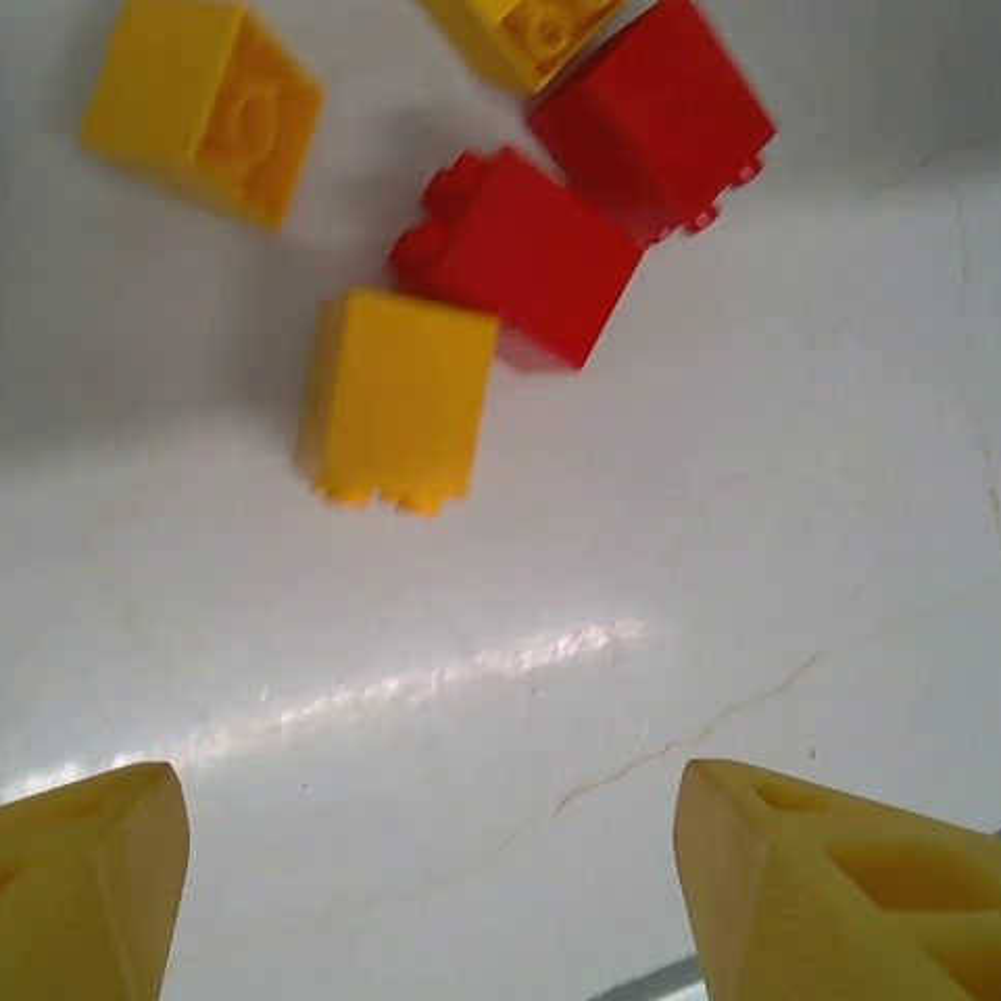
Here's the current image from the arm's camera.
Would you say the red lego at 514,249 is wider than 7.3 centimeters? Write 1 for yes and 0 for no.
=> 0
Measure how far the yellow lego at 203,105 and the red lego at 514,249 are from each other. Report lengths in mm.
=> roughly 65 millimeters
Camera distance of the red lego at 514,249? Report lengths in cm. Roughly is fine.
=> roughly 17 centimeters
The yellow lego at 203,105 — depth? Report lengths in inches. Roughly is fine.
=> roughly 6 inches
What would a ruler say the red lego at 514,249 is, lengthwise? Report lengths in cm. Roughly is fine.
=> roughly 5 centimeters
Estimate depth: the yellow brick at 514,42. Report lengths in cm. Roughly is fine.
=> roughly 18 centimeters
